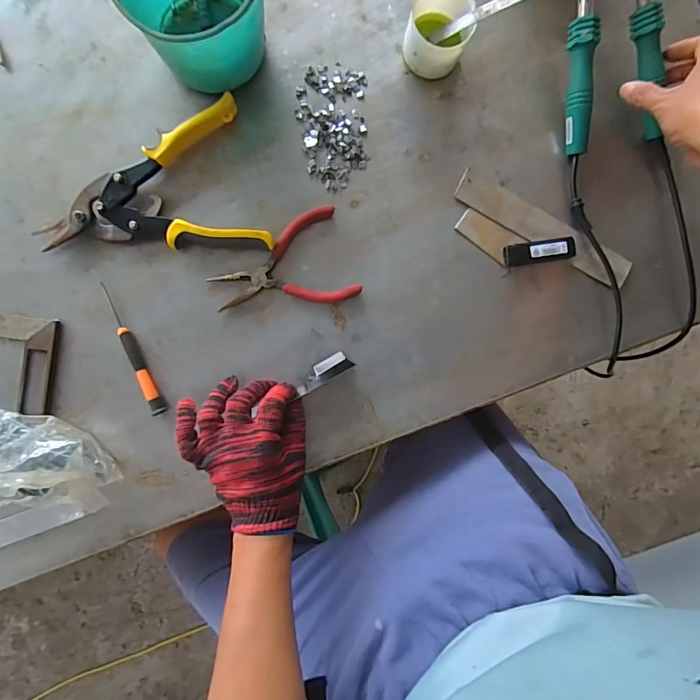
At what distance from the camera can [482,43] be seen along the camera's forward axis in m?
0.477

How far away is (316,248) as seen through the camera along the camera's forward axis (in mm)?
472

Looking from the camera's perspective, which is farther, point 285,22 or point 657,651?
point 285,22

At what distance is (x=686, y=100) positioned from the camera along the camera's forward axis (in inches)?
15.46

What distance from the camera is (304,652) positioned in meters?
0.453

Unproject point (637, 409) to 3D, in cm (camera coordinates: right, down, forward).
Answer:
(87.4, 18.0, 131.7)

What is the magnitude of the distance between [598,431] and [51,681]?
5.473 feet

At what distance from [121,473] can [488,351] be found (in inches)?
16.14

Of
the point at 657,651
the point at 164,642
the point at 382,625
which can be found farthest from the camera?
the point at 164,642

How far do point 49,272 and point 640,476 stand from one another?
154.6cm

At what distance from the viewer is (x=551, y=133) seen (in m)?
0.494

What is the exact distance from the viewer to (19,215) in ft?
1.457

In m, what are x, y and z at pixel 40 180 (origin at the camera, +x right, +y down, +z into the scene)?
(-0.316, -0.173, 0.443)

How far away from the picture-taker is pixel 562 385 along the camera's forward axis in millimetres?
1289

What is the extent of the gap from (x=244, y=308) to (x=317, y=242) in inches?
4.20

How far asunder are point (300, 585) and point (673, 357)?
1.351 m

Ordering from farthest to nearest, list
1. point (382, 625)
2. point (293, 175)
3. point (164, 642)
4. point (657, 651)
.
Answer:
point (164, 642)
point (293, 175)
point (382, 625)
point (657, 651)

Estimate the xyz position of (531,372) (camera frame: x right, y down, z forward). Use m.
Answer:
(0.203, 0.025, 0.482)

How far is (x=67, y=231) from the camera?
16.91 inches

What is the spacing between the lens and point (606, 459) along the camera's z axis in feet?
4.313

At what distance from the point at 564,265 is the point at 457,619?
38.4 centimetres

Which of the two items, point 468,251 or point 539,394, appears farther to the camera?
point 539,394

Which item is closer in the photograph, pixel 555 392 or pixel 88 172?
pixel 88 172
